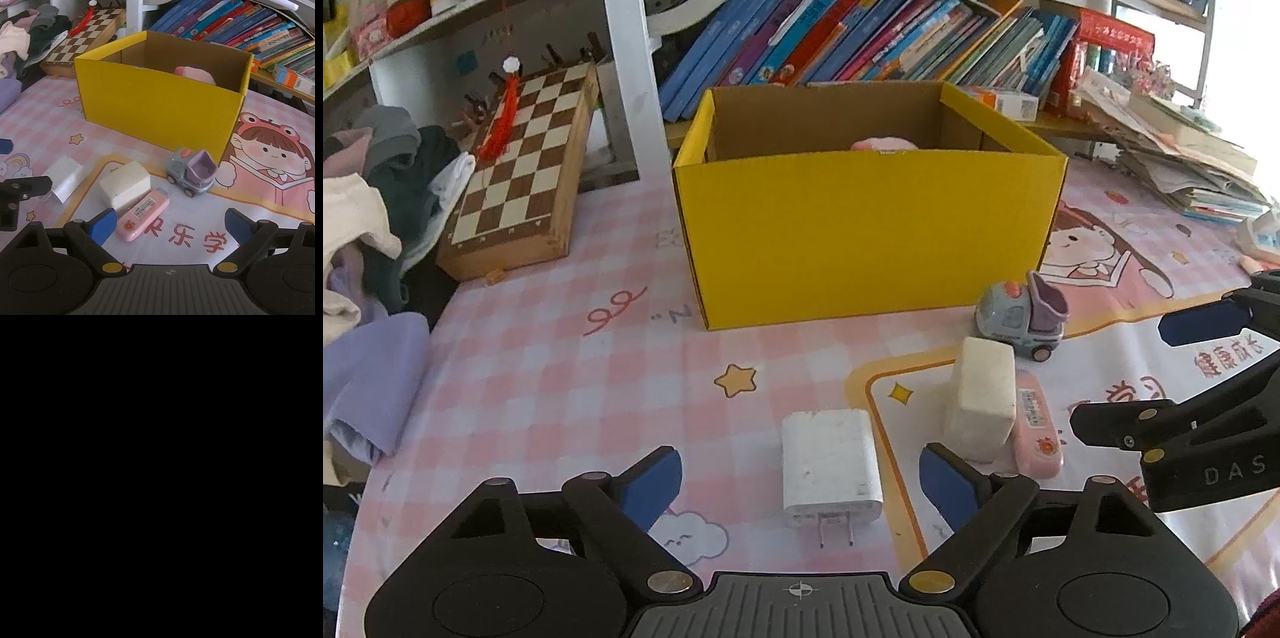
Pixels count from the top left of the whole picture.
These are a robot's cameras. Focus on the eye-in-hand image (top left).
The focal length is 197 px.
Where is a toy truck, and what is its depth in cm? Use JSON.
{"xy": [193, 174], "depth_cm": 21.3}
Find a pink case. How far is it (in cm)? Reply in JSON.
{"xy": [143, 215], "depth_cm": 19.9}
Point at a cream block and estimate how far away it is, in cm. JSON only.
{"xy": [124, 184], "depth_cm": 19.5}
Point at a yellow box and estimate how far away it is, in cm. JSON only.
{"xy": [160, 102], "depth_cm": 22.8}
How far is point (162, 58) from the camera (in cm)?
39.4
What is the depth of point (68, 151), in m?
0.270
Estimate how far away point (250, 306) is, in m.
0.038
